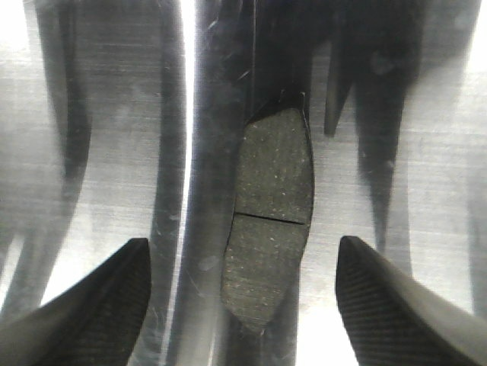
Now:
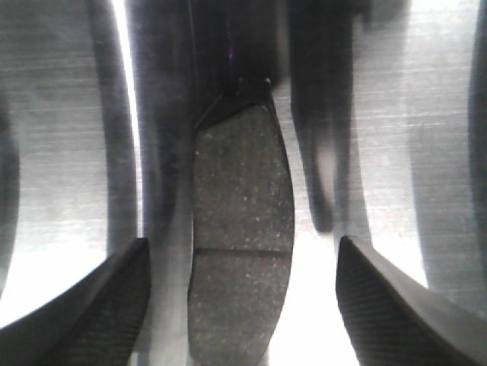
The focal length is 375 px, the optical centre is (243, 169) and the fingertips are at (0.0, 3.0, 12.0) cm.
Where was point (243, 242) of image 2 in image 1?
[270, 211]
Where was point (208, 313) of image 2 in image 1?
[238, 266]
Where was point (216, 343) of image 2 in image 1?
[241, 293]
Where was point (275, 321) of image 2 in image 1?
[289, 280]
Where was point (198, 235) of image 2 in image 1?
[237, 202]
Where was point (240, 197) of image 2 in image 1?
[272, 175]
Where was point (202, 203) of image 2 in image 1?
[243, 177]
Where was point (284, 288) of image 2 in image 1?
[299, 253]
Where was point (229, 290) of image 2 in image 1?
[256, 248]
